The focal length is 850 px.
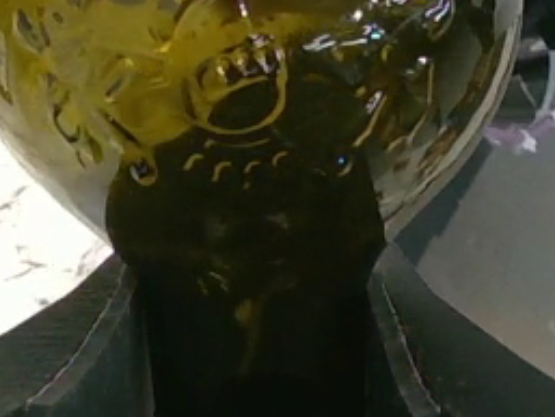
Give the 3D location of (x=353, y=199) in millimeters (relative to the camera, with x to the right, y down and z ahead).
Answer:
(9, -1, 96)

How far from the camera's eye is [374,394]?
98 millimetres

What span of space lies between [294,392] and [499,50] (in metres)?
0.049

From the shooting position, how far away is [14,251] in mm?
318

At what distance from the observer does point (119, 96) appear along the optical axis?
9.0 centimetres

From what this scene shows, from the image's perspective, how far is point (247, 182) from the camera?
9.1 cm

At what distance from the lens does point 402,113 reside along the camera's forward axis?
0.093 meters

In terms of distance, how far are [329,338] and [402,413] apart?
0.099 ft

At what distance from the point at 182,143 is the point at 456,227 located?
0.395 metres

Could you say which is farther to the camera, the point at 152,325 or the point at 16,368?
the point at 152,325

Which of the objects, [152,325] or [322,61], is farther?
[152,325]

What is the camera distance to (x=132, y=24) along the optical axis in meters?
0.086

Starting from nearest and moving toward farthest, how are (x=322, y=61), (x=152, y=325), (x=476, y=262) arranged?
(x=322, y=61)
(x=152, y=325)
(x=476, y=262)

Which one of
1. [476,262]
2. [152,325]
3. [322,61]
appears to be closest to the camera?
[322,61]

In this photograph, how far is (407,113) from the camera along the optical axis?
93 millimetres

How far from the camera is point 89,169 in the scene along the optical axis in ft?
0.316

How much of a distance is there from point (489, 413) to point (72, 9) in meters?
0.057

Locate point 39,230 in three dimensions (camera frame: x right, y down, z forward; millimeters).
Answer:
(-89, 8, 324)

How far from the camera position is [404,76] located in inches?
3.57

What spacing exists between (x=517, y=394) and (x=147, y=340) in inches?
2.13

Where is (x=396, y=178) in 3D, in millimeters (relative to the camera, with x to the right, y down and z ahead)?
(14, -4, 98)

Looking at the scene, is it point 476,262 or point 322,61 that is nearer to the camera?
point 322,61
